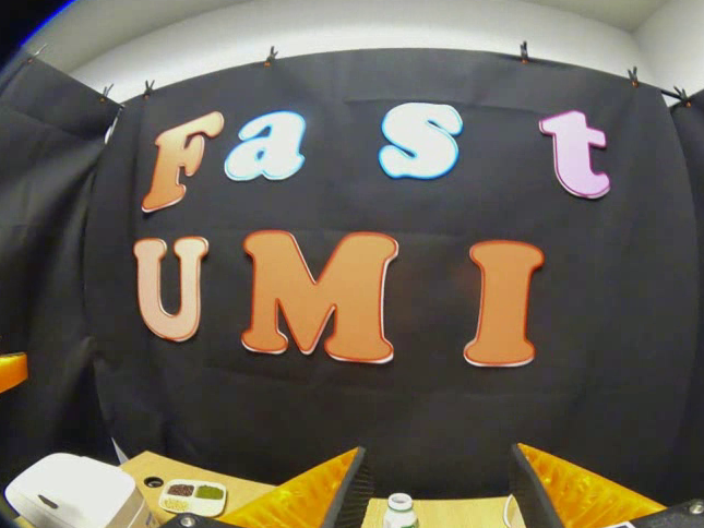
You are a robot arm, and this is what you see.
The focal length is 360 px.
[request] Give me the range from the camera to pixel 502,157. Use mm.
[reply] Roughly 730 millimetres.
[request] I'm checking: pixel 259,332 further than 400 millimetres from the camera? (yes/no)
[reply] yes
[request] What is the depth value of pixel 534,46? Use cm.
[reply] It's roughly 79.0 centimetres from the lens.
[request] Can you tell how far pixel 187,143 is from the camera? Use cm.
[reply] The camera is 88.1 centimetres from pixel 187,143.
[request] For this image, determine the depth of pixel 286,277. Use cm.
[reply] 77.1 centimetres.
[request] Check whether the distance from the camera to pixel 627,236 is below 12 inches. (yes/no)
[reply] no
